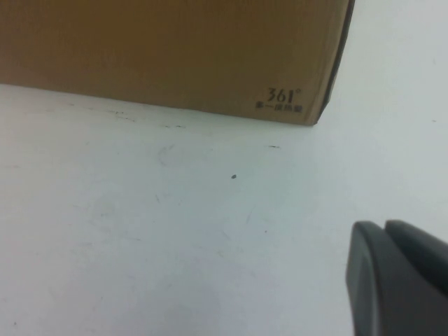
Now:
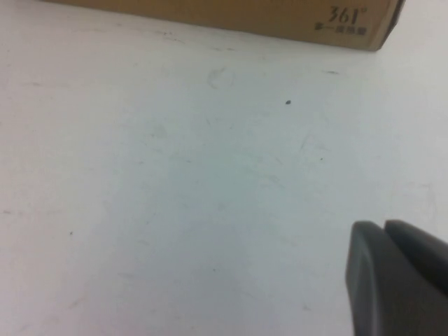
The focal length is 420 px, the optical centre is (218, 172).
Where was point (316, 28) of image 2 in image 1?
[257, 106]
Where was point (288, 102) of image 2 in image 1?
[234, 176]
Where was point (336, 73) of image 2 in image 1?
[277, 147]
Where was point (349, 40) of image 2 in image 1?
[288, 116]
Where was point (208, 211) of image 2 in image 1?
[156, 291]
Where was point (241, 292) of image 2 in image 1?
out of view
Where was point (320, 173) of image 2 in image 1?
[265, 246]
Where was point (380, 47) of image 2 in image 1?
[316, 122]
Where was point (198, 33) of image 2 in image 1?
[148, 112]
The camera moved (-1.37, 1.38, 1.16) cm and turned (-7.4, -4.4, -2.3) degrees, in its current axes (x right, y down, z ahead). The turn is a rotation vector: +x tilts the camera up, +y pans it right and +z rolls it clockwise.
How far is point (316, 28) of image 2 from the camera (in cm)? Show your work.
Match in image 1: (257, 106)
Lens distortion: small
With the camera's turn undone = (257, 106) rotated by (7.4, 4.4, 2.3) degrees = (295, 50)
Parallax in y = 50 - 28 = 22 px
Pixels from centre = 50 - 172 = -122 px
Depth = (focal length * move down - pixels from centre * move ahead) / parallax = (420 * 1.38 - (-122) * 1.16) / 22 = (579.6 - (-141.52)) / 22 = 721.12 / 22 = 32.8 cm
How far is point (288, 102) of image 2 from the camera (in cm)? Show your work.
Match in image 1: (234, 176)
Lens distortion: small
With the camera's turn undone = (234, 176) rotated by (7.4, 4.4, 2.3) degrees = (268, 123)
Parallax in y = 123 - 102 = 21 px
Pixels from centre = 123 - 172 = -49 px
Depth = (focal length * move down - pixels from centre * move ahead) / parallax = (420 * 1.38 - (-49) * 1.16) / 21 = (579.6 - (-56.84)) / 21 = 636.44 / 21 = 30.3 cm
